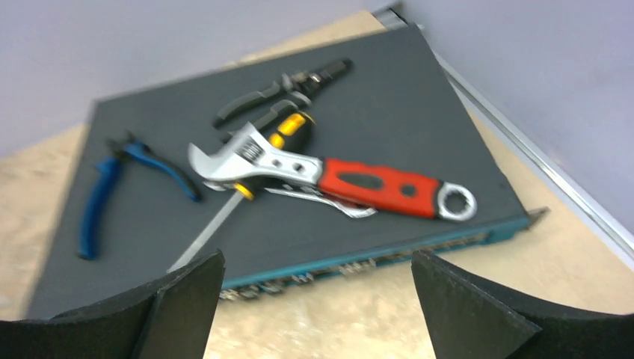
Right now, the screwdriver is 18.4 centimeters from the gripper tips.
